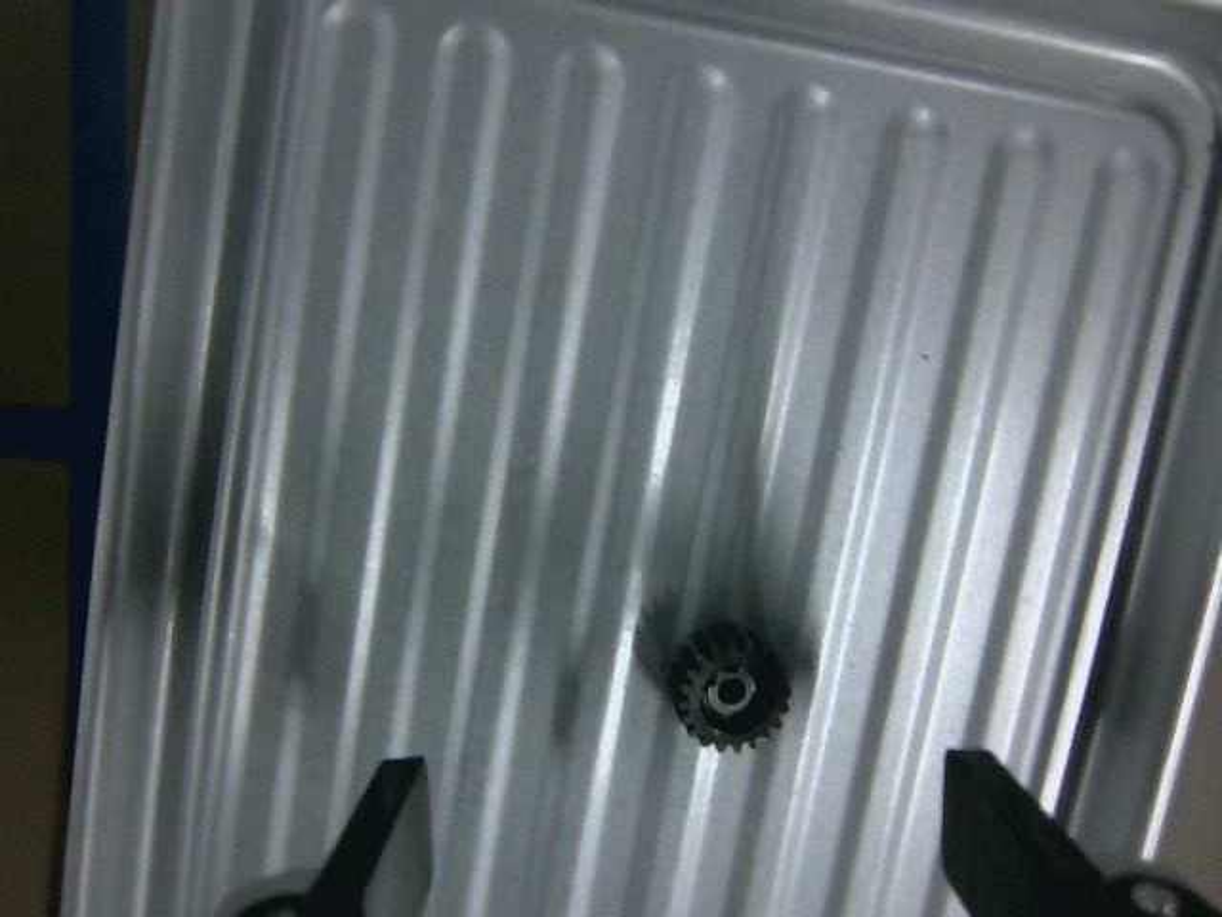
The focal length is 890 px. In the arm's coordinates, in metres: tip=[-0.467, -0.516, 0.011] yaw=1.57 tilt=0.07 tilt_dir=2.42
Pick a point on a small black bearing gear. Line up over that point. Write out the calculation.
Small black bearing gear: at (728, 679)
Going straight down, the gripper lands at: (671, 748)
Gap right in the image ≈ 0.010 m
Gap up in the image ≈ 0.016 m
Image right, in the arm's axes = (cos(yaw), sin(yaw)) = (cos(1.57), sin(1.57)) = (0.001, 1.000)
Image up, in the arm's axes = (-sin(yaw), cos(yaw)) = (-1.000, 0.001)
Move = gap right · image right + gap up · image up = 0.010 · (0.001, 1.000) + 0.016 · (-1.000, 0.001) = (-0.016, 0.010) m
Goal = tip + move = (-0.467, -0.516) + (-0.016, 0.010) = (-0.483, -0.506) m
Length of the move = √((-0.016)² + 0.010²) = 0.019 m
Lined up to begin with (within 0.02 m)? 0.019 < 0.02, so yes
